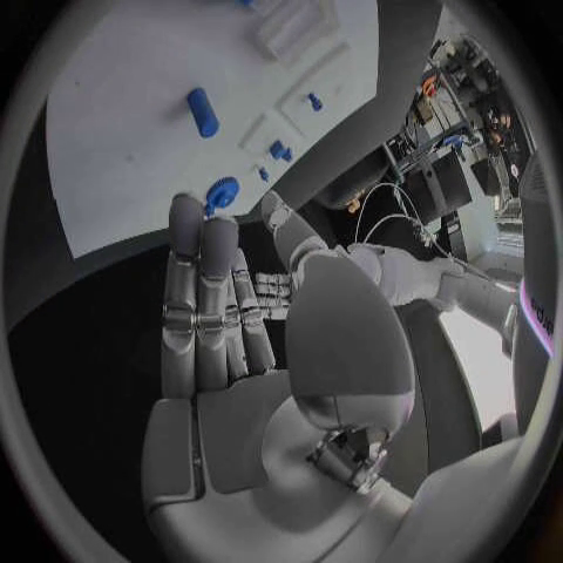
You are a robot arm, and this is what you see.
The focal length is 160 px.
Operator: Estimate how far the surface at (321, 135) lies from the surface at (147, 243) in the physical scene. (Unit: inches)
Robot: 14.9 inches.
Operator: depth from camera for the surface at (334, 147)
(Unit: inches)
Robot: 13.6 inches.
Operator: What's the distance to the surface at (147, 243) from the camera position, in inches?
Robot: 9.2 inches.
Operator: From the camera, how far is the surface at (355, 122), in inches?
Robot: 10.5 inches.
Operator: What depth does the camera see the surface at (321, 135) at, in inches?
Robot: 10.2 inches.
